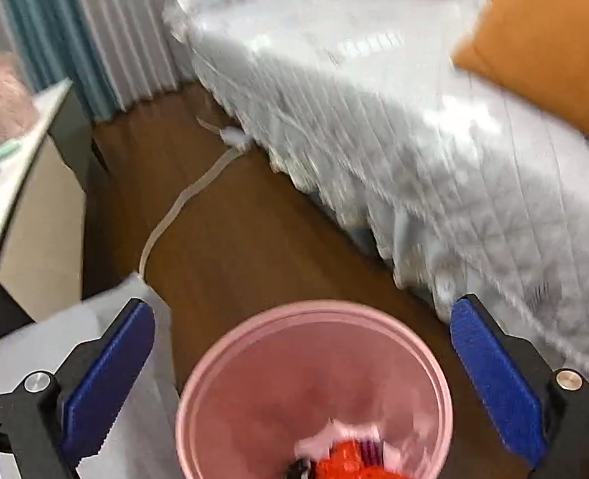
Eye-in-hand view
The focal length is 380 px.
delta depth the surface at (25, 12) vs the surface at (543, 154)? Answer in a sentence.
From the viewpoint, the surface at (25, 12) is farther than the surface at (543, 154) by approximately 109.8 cm.
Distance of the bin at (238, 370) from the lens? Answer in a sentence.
From the lens, the bin at (238, 370) is about 39.8 cm away.
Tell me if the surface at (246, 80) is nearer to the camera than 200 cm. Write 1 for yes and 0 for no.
1
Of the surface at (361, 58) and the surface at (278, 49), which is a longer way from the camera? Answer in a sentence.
Of the surface at (361, 58) and the surface at (278, 49), the camera is farther from the surface at (278, 49).
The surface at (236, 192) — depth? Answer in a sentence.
The z-distance from the camera to the surface at (236, 192) is 108.6 cm.
